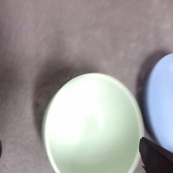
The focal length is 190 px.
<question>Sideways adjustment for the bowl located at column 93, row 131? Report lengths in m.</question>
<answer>Approximately 0.031 metres to the right.</answer>
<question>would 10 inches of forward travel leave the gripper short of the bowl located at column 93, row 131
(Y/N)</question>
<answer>N</answer>
